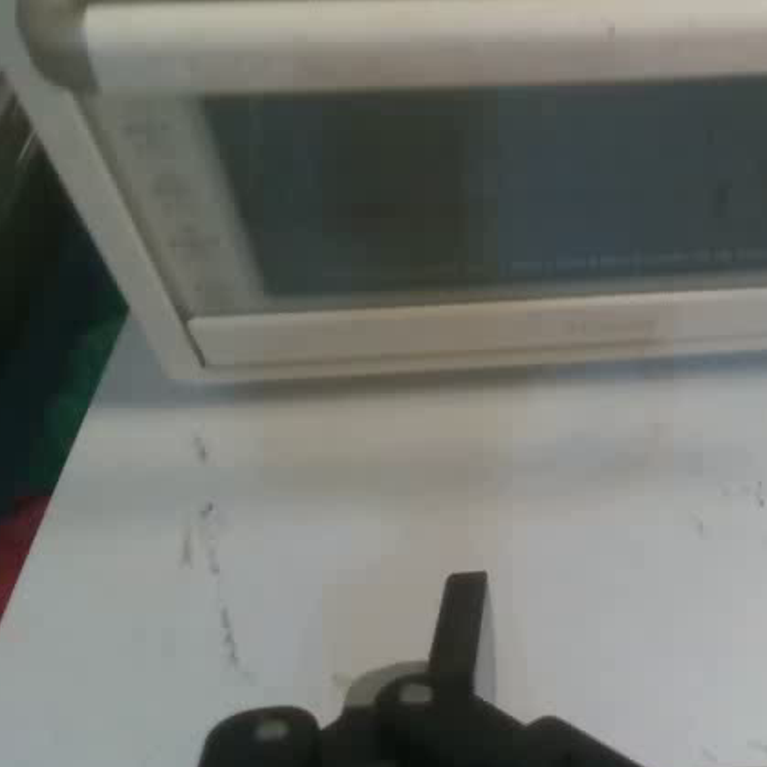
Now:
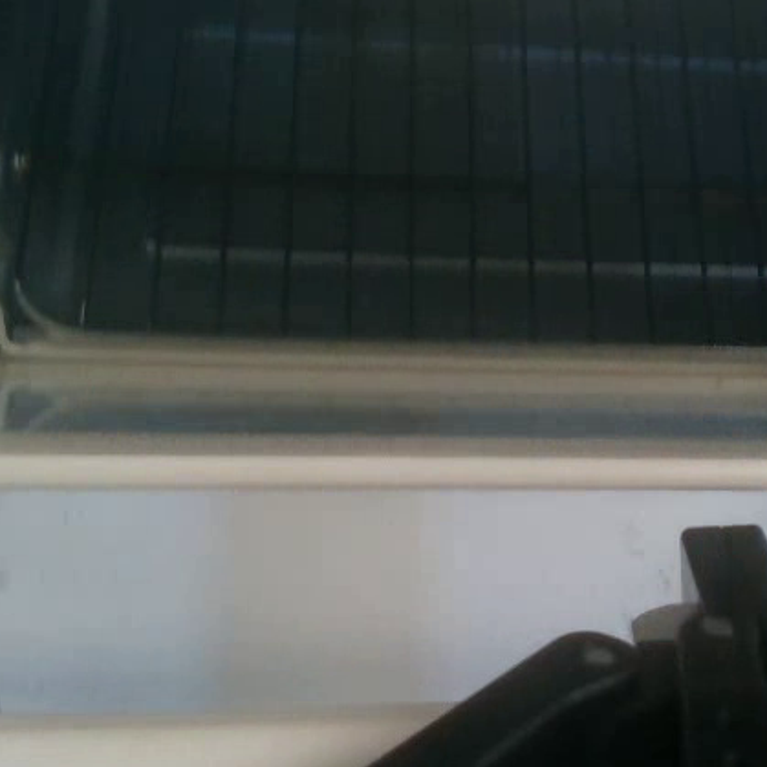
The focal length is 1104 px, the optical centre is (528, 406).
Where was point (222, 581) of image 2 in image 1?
[383, 510]
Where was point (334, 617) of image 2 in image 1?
[469, 532]
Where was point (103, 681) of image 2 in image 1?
[302, 586]
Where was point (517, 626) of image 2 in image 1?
[610, 531]
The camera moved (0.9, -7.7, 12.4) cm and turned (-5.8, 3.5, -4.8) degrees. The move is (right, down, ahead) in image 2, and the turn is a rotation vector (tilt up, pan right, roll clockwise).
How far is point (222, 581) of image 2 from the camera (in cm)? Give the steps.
Match in image 1: (383, 510)
Lens distortion: small
Corrected for the turn = (383, 510) rotated by (5.8, -3.5, 4.8) degrees = (311, 383)
Disparity in y = 383 − 581 = -198 px
Pixels from centre = 383 − 406 = -23 px
Depth = (focal length × move down − pixels from centre × move ahead) / disparity = (1104 × (-7.7) − (-23) × 12.4) / (-198) = (-8500.8 − (-285.2)) / (-198) = -8215.6 / (-198) = 41.5 cm
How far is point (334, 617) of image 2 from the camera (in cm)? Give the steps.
Match in image 1: (469, 532)
Lens distortion: small
Corrected for the turn = (469, 532) rotated by (5.8, -3.5, 4.8) degrees = (396, 412)
Disparity in y = 412 − 617 = -205 px
Pixels from centre = 412 − 406 = 6 px
Depth = (focal length × move down − pixels from centre × move ahead) / disparity = (1104 × (-7.7) − 6 × 12.4) / (-205) = (-8500.8 − 74.4) / (-205) = -8575.2 / (-205) = 41.8 cm
